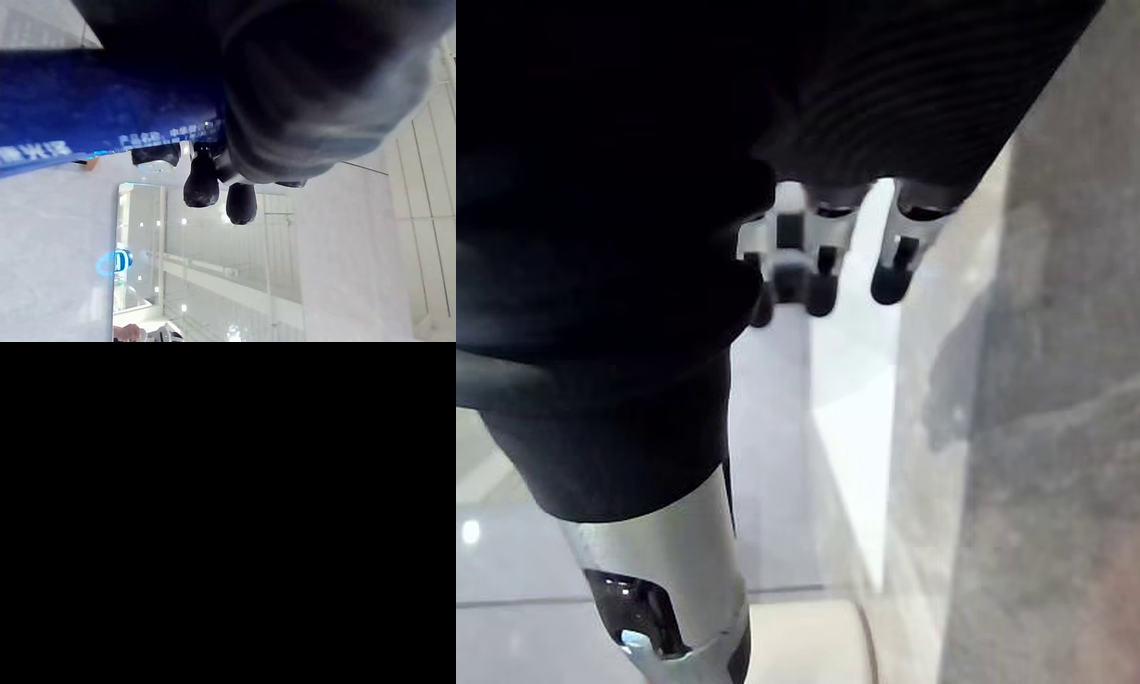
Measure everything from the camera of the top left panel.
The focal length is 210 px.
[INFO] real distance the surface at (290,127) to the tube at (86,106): 6.0cm
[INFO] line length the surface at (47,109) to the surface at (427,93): 10.4cm
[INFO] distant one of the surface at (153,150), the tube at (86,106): the surface at (153,150)
